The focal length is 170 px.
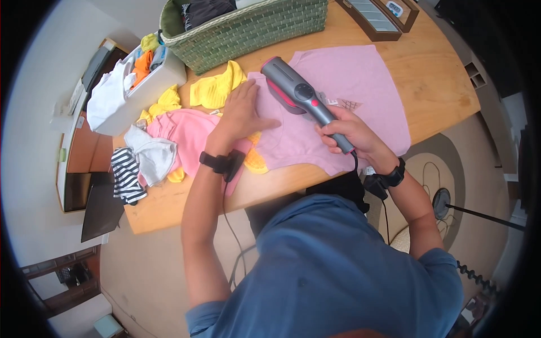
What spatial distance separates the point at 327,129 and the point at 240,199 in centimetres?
24.7

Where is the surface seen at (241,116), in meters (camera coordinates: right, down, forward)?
(-0.049, -0.105, 0.329)

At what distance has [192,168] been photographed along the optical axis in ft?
1.31

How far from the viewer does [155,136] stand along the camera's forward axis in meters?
0.39

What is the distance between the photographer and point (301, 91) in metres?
0.29

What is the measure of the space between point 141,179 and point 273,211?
0.43m

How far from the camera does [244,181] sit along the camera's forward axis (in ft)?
1.30

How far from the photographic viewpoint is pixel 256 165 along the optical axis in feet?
1.30

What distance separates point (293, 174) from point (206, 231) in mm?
224

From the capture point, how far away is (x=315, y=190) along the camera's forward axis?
0.67 metres

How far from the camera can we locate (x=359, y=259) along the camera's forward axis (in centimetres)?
20.6

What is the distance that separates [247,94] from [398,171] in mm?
358

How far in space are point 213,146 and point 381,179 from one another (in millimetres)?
343

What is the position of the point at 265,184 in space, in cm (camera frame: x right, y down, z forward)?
(-0.3, 3.2, 39.4)

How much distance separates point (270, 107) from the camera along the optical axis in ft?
1.27

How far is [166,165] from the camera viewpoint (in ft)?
1.30

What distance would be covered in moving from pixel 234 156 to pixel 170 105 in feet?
0.86

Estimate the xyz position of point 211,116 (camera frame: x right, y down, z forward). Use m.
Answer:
(-0.134, -0.130, 0.394)
